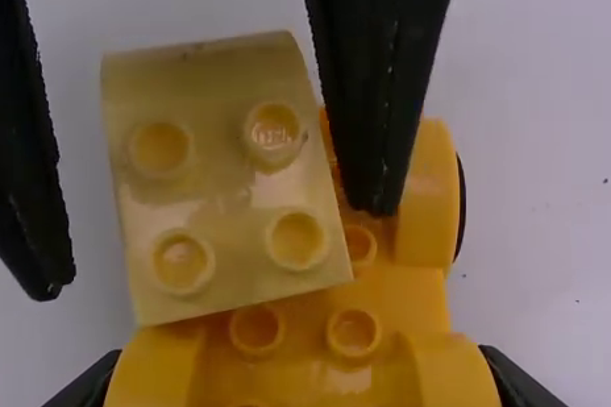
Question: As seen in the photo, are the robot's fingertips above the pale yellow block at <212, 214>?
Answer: No

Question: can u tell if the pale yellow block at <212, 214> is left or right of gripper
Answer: Left

